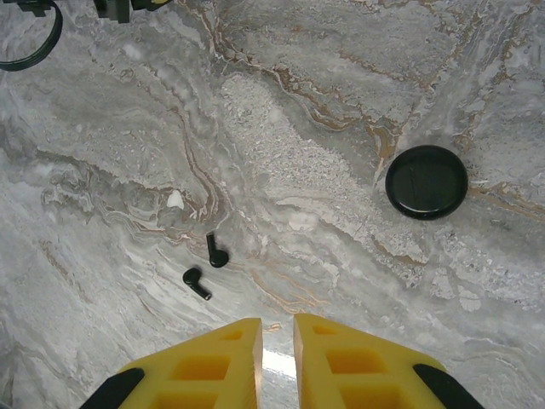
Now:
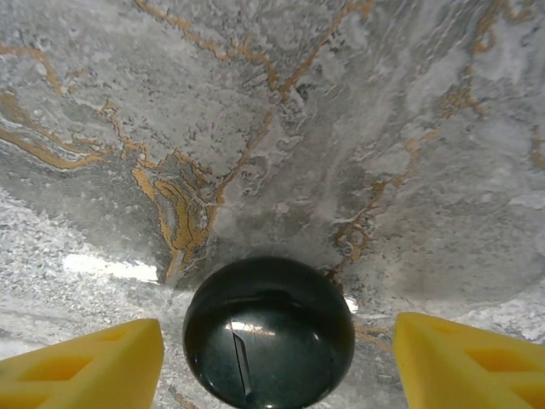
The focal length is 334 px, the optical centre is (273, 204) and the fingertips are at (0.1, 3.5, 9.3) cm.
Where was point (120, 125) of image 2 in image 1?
[362, 110]
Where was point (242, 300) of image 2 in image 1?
[413, 157]
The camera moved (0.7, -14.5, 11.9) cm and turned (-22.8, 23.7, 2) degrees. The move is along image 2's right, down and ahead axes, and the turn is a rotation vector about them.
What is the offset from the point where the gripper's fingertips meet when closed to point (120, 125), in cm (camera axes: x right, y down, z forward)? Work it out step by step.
Match in image 1: (362, 110)
Lens distortion: small
With the camera's turn undone = (362, 110) rotated by (22.8, -23.7, -2) degrees = (217, -60)
Shift in y = -60 − 125 = -185 px
Pixels from centre = -60 − 204 = -264 px
Depth = (focal length × move down − pixels from centre × move ahead) ÷ shift = (334 × (-14.5) − (-264) × 11.9) ÷ (-185) = (-4843 − (-3141.6)) ÷ (-185) = -1701.4 ÷ (-185) = 9.2 cm
Right of the camera = (x − centre x) × depth ÷ focal length = (120 − 273) × 9.2 ÷ 334 = -4.2 cm
Down from the camera = (y − centre y) × depth ÷ focal length = (125 − 204) × 9.2 ÷ 334 = -2.2 cm
From the fingertips = (right, down, depth) − fingertips = (-4.2, -2.2, 9.2) − (0.1, 3.5, 9.3) = (-4.3, -5.7, -0.1) cm
Between the fingers? no
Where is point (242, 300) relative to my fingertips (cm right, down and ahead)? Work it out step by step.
Match in image 1: (413, 157)
Lens distortion: small
With the camera's turn undone = (413, 157) rotated by (22.8, -23.7, -2) degrees = (270, 11)
Shift in y = 11 − 300 = -289 px
Pixels from centre = 11 − 204 = -193 px
Depth = (focal length × move down − pixels from centre × move ahead) ÷ shift = (334 × (-14.5) − (-193) × 11.9) ÷ (-289) = (-4843 − (-2296.7)) ÷ (-289) = -2546.3 ÷ (-289) = 8.8 cm
Right of the camera = (x − centre x) × depth ÷ focal length = (242 − 273) × 8.8 ÷ 334 = -0.8 cm
Down from the camera = (y − centre y) × depth ÷ focal length = (300 − 204) × 8.8 ÷ 334 = 2.5 cm
From the fingertips = (right, down, depth) − fingertips = (-0.8, 2.5, 8.8) − (0.1, 3.5, 9.3) = (-0.9, -1.0, -0.5) cm
Between the fingers? maybe
